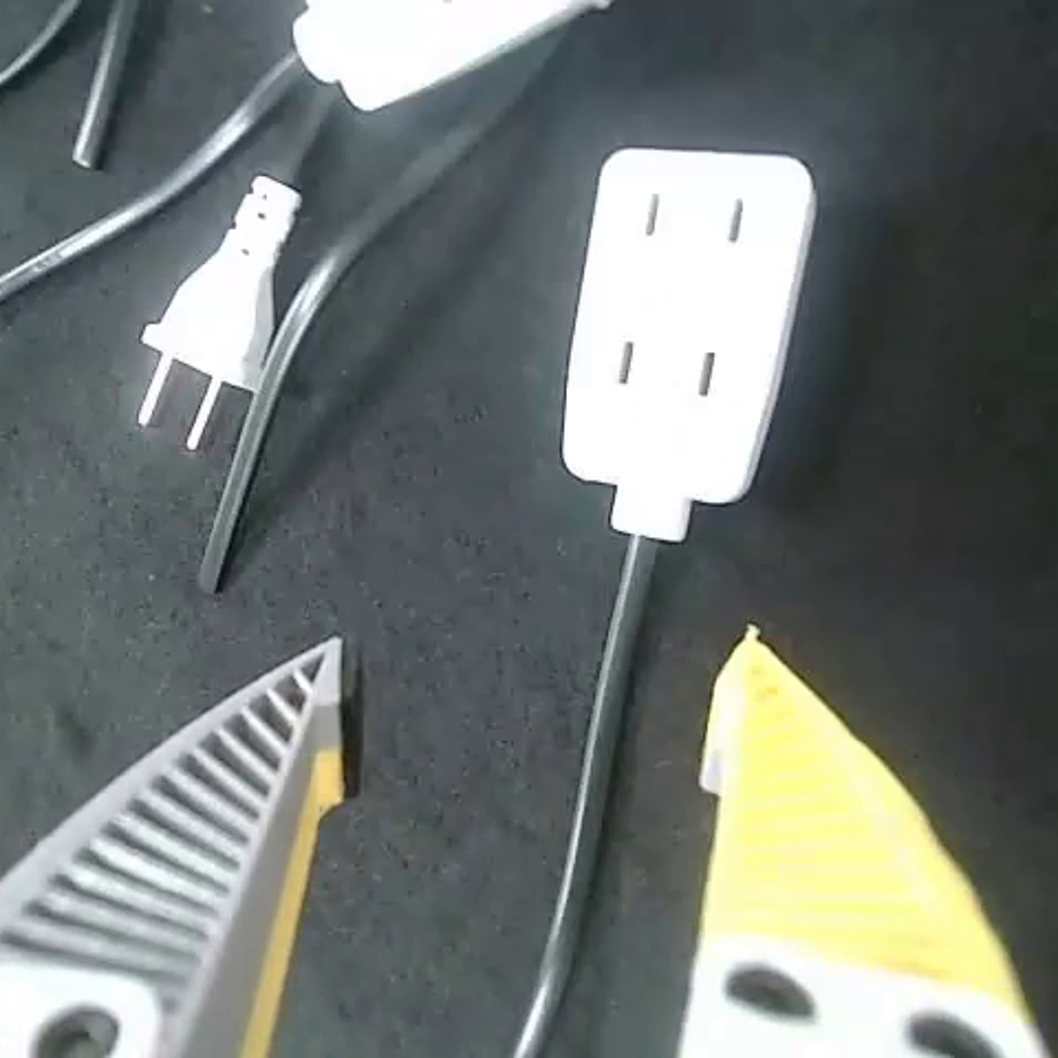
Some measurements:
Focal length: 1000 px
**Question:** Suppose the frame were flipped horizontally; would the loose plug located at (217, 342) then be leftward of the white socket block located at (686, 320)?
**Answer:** no

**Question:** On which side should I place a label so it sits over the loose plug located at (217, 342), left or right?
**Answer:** left

